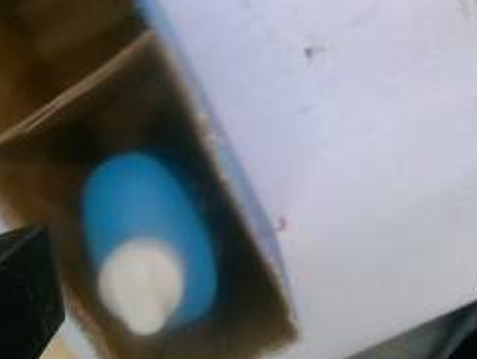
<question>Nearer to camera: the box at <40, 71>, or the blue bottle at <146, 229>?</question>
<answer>The closer one is the blue bottle.</answer>
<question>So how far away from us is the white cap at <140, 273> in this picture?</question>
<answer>It's about 157 mm away.</answer>
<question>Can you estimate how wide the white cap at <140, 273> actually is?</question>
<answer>I'd say 31 mm.</answer>
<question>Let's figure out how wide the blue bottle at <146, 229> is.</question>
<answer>Just about 54 mm.</answer>
